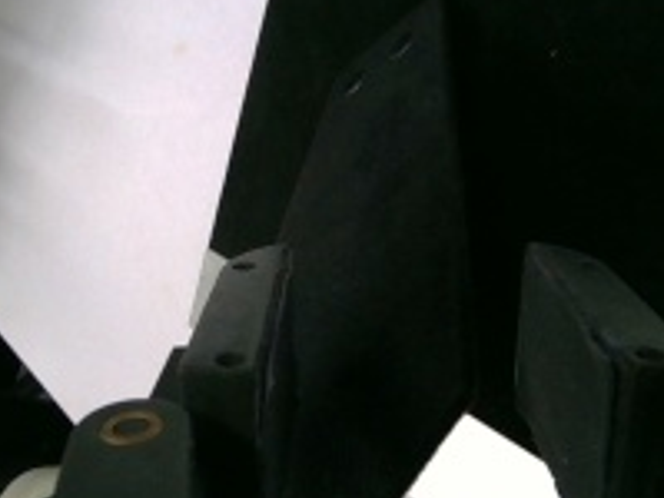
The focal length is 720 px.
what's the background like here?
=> it's mostly very dark, with a big pale white area on the left and a bright white patch at the bottom.
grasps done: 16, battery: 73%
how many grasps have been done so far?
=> 16 grasps have been done so far.
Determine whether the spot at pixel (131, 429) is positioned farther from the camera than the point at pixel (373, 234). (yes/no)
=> No
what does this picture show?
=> it's a dim close-up of dark gripper parts around a big, flat, black panel-like shape, with bright white areas at the left and bottom.
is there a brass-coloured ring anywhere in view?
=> yes, there's one on the rounded dark part at the lower left.
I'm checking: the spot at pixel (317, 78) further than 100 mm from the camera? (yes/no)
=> Yes
